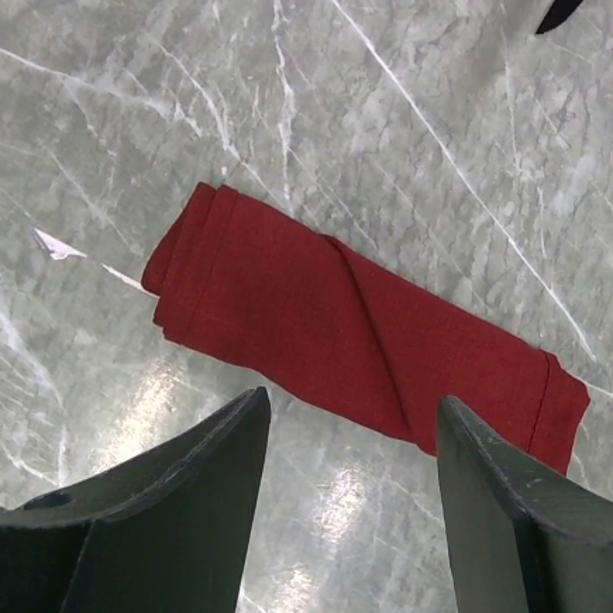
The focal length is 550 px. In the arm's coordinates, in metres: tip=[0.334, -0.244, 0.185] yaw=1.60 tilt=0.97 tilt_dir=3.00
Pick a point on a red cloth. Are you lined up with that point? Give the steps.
Red cloth: at (259, 292)
Where the gripper would land if lowered vertically: (295, 393)
Gap right in the picture ≈ -0.019 m
Gap up in the picture ≈ 0.053 m
Picture right, in the arm's axes = (cos(yaw), sin(yaw)) = (cos(1.60), sin(1.60)) = (-0.029, 1.000)
Picture up, in the arm's axes = (-sin(yaw), cos(yaw)) = (-1.000, -0.029)
Move = gap right * picture right + gap up * picture up = -0.019 * (-0.029, 1.000) + 0.053 * (-1.000, -0.029) = (-0.052, -0.021) m
New position = tip + move = (0.334, -0.244) + (-0.052, -0.021) = (0.282, -0.265) m
Length of the move = sqrt((-0.052)^2 + (-0.021)^2) = 0.056 m
Lined up (within 0.02 m)? 0.056 >= 0.02, so no
